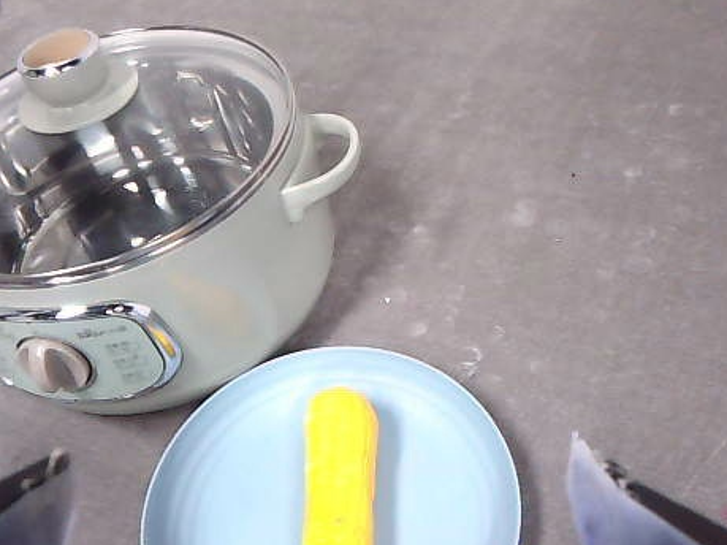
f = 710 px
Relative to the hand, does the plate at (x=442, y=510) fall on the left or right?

To reach the plate at (x=442, y=510), the hand has to go right.

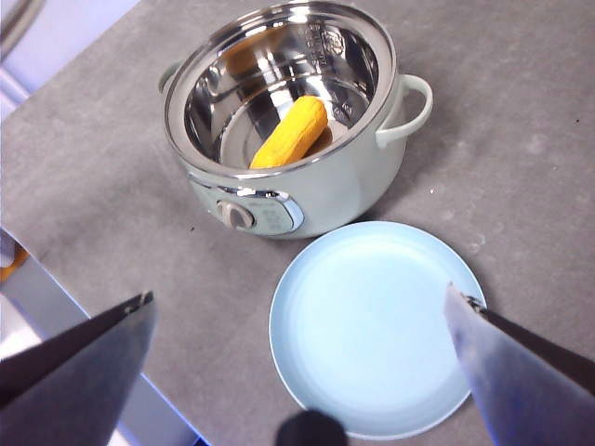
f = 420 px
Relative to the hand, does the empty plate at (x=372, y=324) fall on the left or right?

To reach the empty plate at (x=372, y=324), the hand has to go right.

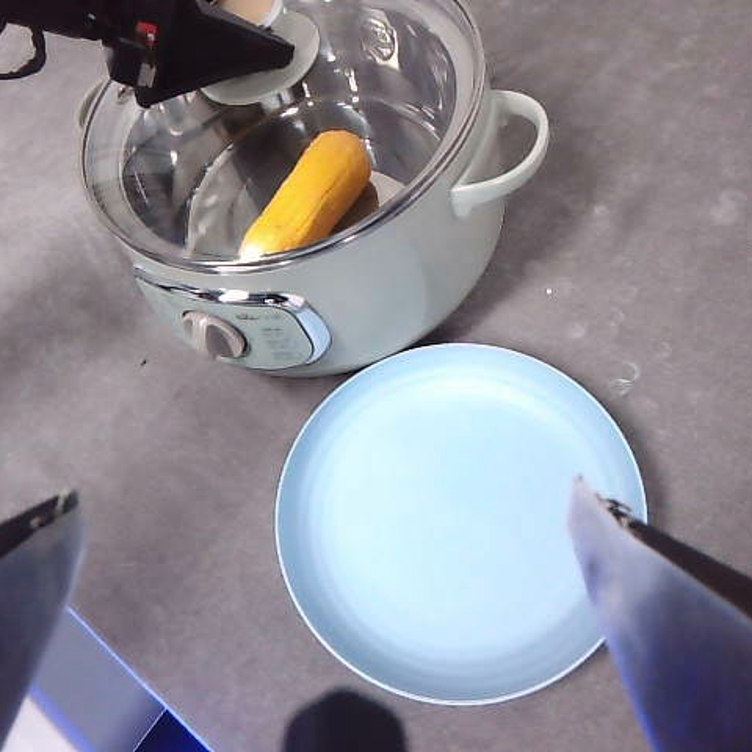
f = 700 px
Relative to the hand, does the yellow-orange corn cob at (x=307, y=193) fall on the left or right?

To reach the yellow-orange corn cob at (x=307, y=193), the hand has to go left.

